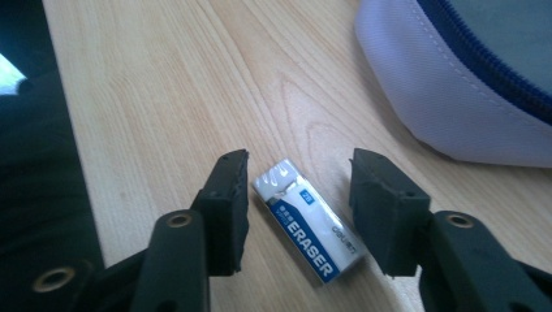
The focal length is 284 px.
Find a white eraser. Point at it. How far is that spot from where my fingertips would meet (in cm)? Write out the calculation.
Where the fingertips would meet: pixel (298, 172), depth ≈ 11.2 cm
White eraser: pixel (306, 225), depth ≈ 9.7 cm
Ahead = object depth - fingertip depth = 9.7 - 11.2 = -1.5 cm
Right of the fingertips ≈ 0.2 cm
Down from the fingertips ≈ 1.7 cm
Distance = √(ahead² + right² + down²) = √((-1.5)² + 0.2² + 1.7²) = 2.3 cm
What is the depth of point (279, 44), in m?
0.146
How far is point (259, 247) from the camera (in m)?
0.103
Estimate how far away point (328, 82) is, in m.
0.133
